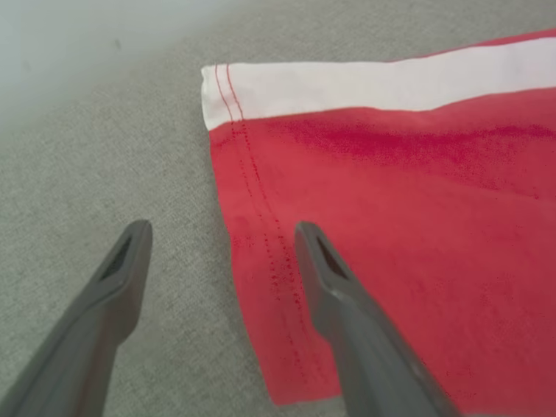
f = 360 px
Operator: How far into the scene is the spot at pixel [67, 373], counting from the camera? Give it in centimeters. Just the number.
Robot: 5.9
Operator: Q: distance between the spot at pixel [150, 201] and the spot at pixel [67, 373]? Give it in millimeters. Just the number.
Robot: 113
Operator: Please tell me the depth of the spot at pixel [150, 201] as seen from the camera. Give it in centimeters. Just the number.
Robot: 16.4
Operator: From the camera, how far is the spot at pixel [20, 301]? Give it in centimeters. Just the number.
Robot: 12.8
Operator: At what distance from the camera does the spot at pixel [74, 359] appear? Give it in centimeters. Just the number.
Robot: 6.2
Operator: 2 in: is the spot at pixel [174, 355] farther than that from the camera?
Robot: yep
